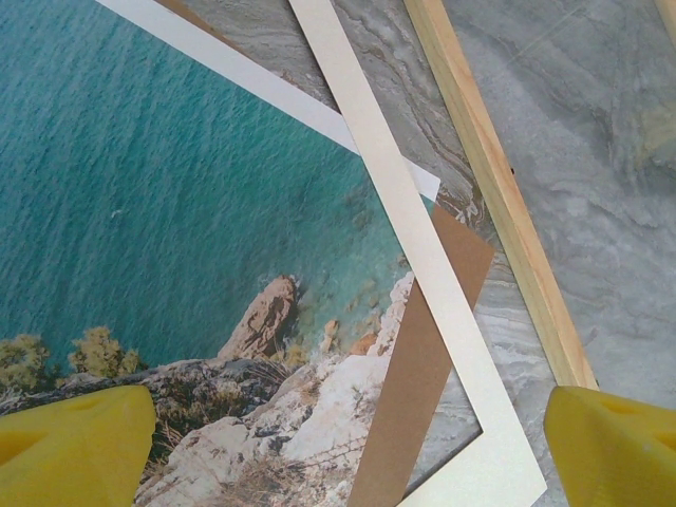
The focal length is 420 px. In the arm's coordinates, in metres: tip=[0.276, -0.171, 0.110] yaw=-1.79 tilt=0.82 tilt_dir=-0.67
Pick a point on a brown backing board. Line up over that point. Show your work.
Brown backing board: at (423, 359)
Going straight down, the gripper lands at: (256, 390)
Gap right in the image ≈ 0.084 m
Gap up in the image ≈ 0.014 m
Image right, in the arm's axes = (cos(yaw), sin(yaw)) = (cos(-1.79), sin(-1.79)) = (-0.217, -0.976)
Image up, in the arm's axes = (-sin(yaw), cos(yaw)) = (0.976, -0.217)
Move = gap right * image right + gap up * image up = 0.084 * (-0.217, -0.976) + 0.014 * (0.976, -0.217) = (-0.005, -0.085) m
Target = tip + move = (0.276, -0.171) + (-0.005, -0.085) = (0.271, -0.256) m
Length of the move = sqrt((-0.005)^2 + (-0.085)^2) = 0.085 m
Lined up before moving (within 0.02 m)? 0.085 >= 0.02, so no
